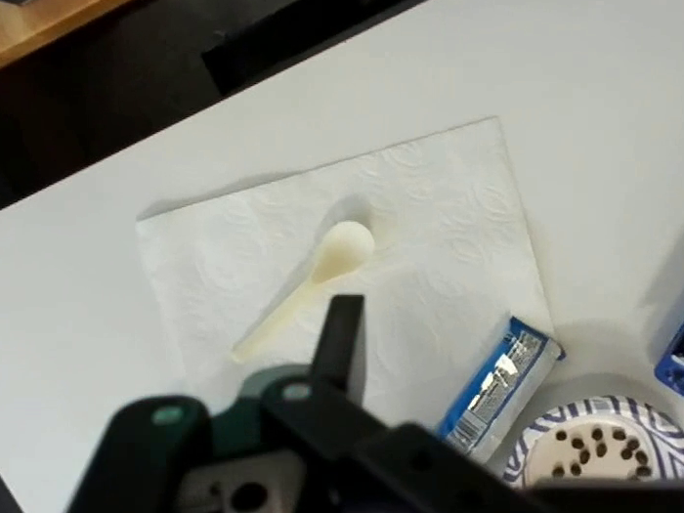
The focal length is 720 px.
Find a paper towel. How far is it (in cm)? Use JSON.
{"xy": [448, 279], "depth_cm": 54.1}
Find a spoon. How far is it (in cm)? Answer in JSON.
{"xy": [344, 250], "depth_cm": 53.7}
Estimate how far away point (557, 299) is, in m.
0.542
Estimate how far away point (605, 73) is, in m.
0.511
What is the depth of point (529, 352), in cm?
53.8
